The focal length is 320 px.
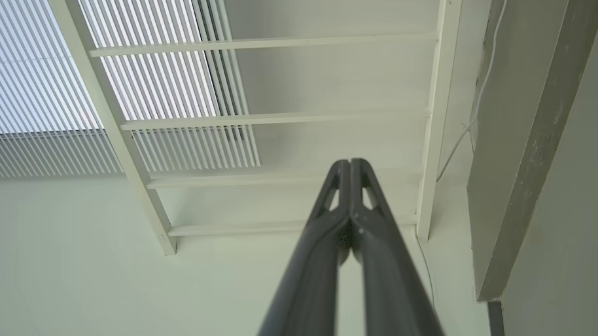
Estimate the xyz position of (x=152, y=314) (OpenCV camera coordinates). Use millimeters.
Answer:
(-469, 472, 1132)

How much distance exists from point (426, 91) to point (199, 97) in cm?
69.0

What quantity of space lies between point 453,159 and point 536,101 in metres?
0.458

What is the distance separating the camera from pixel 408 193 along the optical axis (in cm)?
106.6

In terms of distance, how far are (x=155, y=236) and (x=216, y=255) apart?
23.2 centimetres

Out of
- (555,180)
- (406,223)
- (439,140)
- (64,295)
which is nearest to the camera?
(555,180)

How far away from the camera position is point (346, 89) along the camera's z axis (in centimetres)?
102.5

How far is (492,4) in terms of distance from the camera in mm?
787

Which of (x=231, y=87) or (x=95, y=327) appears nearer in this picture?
(x=231, y=87)

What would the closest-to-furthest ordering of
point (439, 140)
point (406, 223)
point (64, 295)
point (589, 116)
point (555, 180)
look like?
point (589, 116)
point (555, 180)
point (439, 140)
point (406, 223)
point (64, 295)

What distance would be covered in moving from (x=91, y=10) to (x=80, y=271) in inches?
34.38

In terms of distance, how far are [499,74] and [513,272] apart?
0.583m

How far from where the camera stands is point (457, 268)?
1032mm

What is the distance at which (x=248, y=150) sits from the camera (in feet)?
3.330

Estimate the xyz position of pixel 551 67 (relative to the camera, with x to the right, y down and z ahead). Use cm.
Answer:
(49.7, -19.8, 55.9)

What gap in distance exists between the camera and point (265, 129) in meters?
1.116

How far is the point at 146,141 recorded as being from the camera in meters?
1.014

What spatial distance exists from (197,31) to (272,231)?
647 millimetres

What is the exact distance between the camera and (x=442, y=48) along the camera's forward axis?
2.252ft

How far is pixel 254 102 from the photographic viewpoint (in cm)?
107.9

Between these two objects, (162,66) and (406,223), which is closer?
(162,66)

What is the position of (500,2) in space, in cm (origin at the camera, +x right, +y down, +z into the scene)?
(51.7, -42.5, 73.6)
